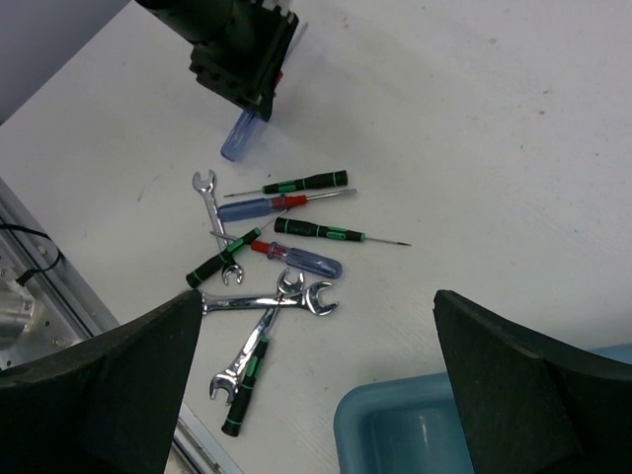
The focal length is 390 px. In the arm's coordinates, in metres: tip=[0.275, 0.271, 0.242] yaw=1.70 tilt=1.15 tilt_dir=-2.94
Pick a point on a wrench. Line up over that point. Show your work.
Wrench: at (204, 187)
Where the gripper would land: (363, 337)
Error right in the picture ≈ -0.180 m
Error up in the picture ≈ 0.178 m
Picture right, in the arm's axes = (cos(yaw), sin(yaw)) = (cos(1.70), sin(1.70)) = (-0.129, 0.992)
Picture up, in the arm's axes = (-sin(yaw), cos(yaw)) = (-0.992, -0.129)
Move = error right * picture right + error up * picture up = -0.180 * (-0.129, 0.992) + 0.178 * (-0.992, -0.129) = (-0.153, -0.202) m
New position = tip + move = (0.275, 0.271) + (-0.153, -0.202) = (0.122, 0.069) m
Length of the move = sqrt((-0.153)^2 + (-0.202)^2) = 0.253 m
Lined up to begin with (within 0.02 m)? 0.253 >= 0.02, so no
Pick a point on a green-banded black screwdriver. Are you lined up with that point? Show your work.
Green-banded black screwdriver: at (283, 226)
Where the gripper would land: (363, 337)
Error right in the picture ≈ -0.078 m
Error up in the picture ≈ 0.118 m
Picture right, in the arm's axes = (cos(yaw), sin(yaw)) = (cos(1.70), sin(1.70)) = (-0.129, 0.992)
Picture up, in the arm's axes = (-sin(yaw), cos(yaw)) = (-0.992, -0.129)
Move = error right * picture right + error up * picture up = -0.078 * (-0.129, 0.992) + 0.118 * (-0.992, -0.129) = (-0.107, -0.093) m
New position = tip + move = (0.275, 0.271) + (-0.107, -0.093) = (0.168, 0.178) m
Length of the move = sqrt((-0.107)^2 + (-0.093)^2) = 0.142 m
Lined up (within 0.02 m)? 0.142 >= 0.02, so no
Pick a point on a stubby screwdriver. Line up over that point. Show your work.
Stubby screwdriver: at (255, 207)
Where the gripper would land: (363, 337)
Error right in the picture ≈ -0.112 m
Error up in the picture ≈ 0.142 m
Picture right, in the arm's axes = (cos(yaw), sin(yaw)) = (cos(1.70), sin(1.70)) = (-0.129, 0.992)
Picture up, in the arm's axes = (-sin(yaw), cos(yaw)) = (-0.992, -0.129)
Move = error right * picture right + error up * picture up = -0.112 * (-0.129, 0.992) + 0.142 * (-0.992, -0.129) = (-0.126, -0.129) m
New position = tip + move = (0.275, 0.271) + (-0.126, -0.129) = (0.149, 0.142) m
Length of the move = sqrt((-0.126)^2 + (-0.129)^2) = 0.180 m
Lined up to begin with (within 0.02 m)? 0.180 >= 0.02, so no
